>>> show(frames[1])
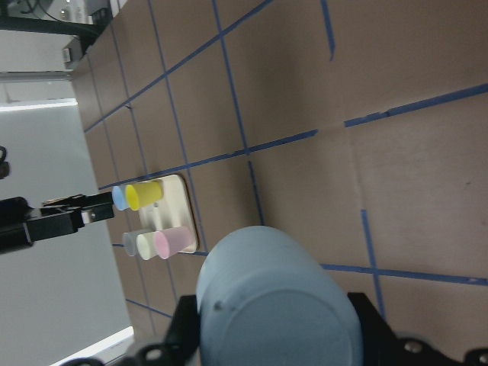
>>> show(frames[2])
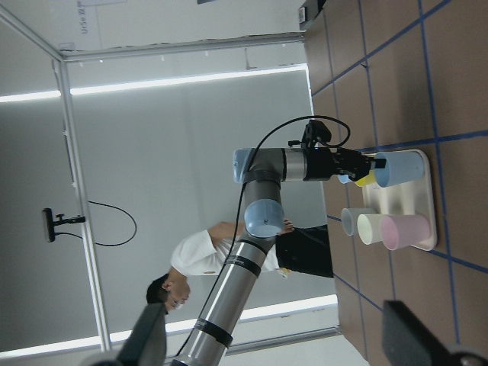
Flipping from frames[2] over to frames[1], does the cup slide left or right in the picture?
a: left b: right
a
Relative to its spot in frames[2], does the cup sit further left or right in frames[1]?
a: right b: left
b
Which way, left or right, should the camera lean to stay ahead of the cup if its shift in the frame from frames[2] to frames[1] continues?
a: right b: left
b
